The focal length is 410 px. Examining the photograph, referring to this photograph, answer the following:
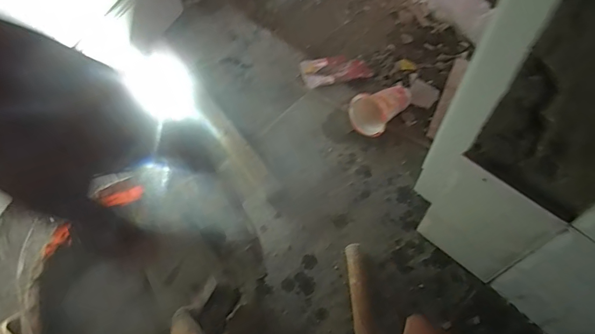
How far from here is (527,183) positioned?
393 mm

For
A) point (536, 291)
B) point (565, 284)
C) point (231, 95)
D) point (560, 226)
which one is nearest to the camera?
point (560, 226)

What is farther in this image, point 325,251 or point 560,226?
point 325,251

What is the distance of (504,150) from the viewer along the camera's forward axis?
1.284 ft

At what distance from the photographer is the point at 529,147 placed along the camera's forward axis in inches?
14.49

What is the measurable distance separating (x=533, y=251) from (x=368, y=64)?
43.4 cm

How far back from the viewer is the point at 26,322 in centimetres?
40.5

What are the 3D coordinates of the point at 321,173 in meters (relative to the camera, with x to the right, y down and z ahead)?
(0.037, 0.011, 0.644)

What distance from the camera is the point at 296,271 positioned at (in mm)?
573

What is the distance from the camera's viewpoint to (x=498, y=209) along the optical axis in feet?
1.387

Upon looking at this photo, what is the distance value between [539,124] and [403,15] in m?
0.527

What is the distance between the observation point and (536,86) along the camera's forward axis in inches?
12.72

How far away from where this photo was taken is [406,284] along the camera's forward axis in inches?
21.85

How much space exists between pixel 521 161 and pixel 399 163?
0.262 meters

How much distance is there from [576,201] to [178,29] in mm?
704

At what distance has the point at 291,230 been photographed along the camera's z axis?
603 mm

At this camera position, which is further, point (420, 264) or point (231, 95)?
point (231, 95)

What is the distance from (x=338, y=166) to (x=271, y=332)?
263 millimetres

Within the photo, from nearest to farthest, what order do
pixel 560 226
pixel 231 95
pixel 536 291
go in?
1. pixel 560 226
2. pixel 536 291
3. pixel 231 95

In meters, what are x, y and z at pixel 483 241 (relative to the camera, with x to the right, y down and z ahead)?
(0.220, 0.088, 0.487)

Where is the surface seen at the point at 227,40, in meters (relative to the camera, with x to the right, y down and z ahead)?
(-0.134, -0.242, 0.783)

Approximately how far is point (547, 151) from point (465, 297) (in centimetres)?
26.3
